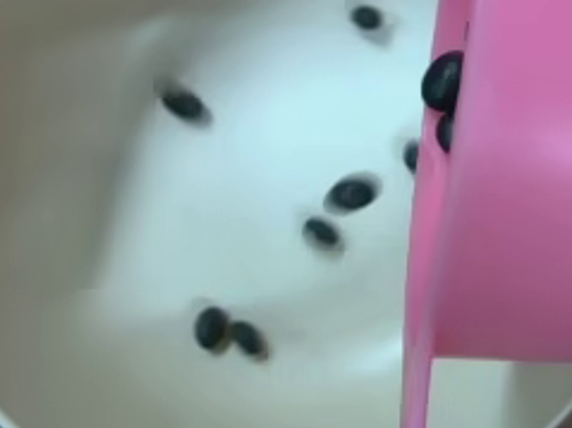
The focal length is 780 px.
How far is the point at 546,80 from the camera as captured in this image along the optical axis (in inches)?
3.08

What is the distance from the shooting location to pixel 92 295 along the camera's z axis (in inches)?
8.73

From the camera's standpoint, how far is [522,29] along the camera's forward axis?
0.258 feet

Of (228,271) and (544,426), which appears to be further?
(228,271)

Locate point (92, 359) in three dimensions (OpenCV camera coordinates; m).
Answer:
(-0.048, 0.038, 0.207)

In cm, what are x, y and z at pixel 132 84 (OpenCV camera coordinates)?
(-4.2, -3.6, 23.2)

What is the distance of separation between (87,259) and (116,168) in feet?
0.09

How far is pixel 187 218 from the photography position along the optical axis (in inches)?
9.29

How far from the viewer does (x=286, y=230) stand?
0.23 metres

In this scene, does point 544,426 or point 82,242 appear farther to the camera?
point 82,242

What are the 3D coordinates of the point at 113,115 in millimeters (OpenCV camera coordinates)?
(-47, -27, 231)

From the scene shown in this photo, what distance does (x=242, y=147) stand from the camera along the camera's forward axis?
236 millimetres

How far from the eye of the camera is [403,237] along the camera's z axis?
0.23m

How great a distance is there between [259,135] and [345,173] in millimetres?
28

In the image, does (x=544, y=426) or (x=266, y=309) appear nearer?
(x=544, y=426)

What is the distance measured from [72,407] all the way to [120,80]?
0.305 ft

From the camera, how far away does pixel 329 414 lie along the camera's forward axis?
0.21 m

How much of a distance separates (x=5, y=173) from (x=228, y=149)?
6.1 cm

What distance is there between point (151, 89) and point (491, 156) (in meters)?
0.17

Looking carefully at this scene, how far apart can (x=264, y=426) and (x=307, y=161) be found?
0.255ft

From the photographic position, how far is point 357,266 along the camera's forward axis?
0.23 meters
